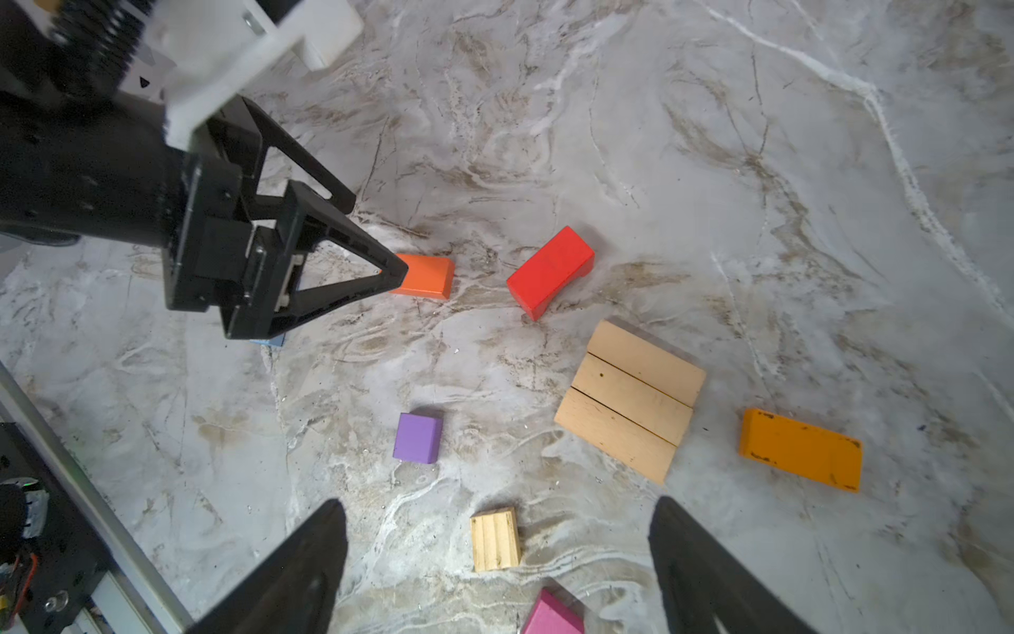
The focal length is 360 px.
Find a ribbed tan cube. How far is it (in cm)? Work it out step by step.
Pixel: (495, 539)
Opposite edges: (472, 542), (518, 537)
Span in the image = √((518 − 472)² + (542 − 537)²) = 46 px
Real span ≈ 3.1 cm
Depth = focal length × real span / span in the image = 360 × 3.1 / 46 = 24.3 cm
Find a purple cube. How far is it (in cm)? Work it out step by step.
Pixel: (418, 444)
Opposite edges: (396, 435), (439, 442)
Span in the image = √((439 − 396)² + (442 − 435)²) = 44 px
Real span ≈ 3.2 cm
Depth = focal length × real span / span in the image = 360 × 3.2 / 44 = 26.2 cm
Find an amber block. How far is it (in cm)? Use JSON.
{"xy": [800, 449], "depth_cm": 21.1}
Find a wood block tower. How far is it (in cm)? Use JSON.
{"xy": [631, 400], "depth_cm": 23.6}
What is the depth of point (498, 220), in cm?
30.5
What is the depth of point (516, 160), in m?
0.316
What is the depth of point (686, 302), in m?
0.259
